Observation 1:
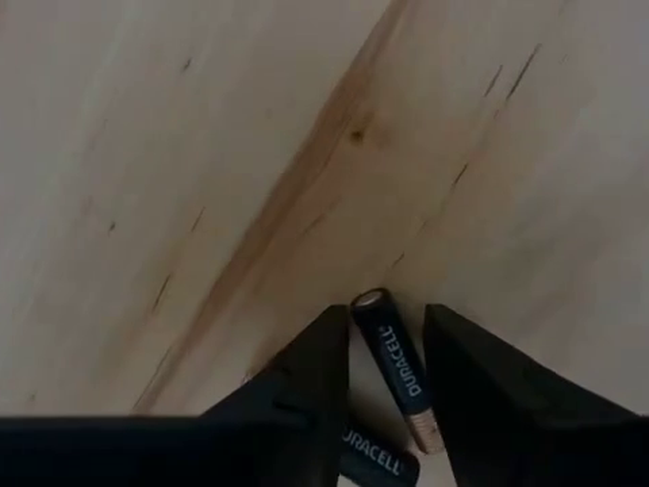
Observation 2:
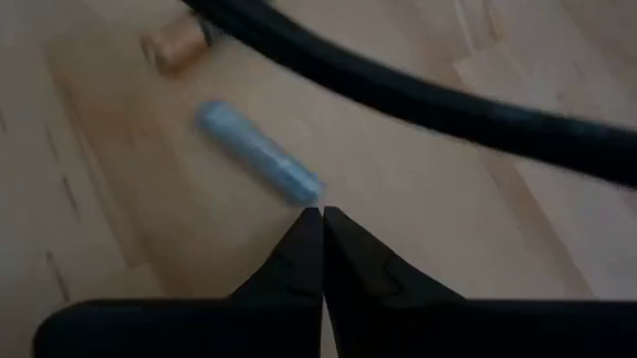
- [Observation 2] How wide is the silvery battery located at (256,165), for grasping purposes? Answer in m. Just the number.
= 0.010
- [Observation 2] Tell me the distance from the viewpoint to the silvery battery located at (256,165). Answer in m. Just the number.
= 0.111
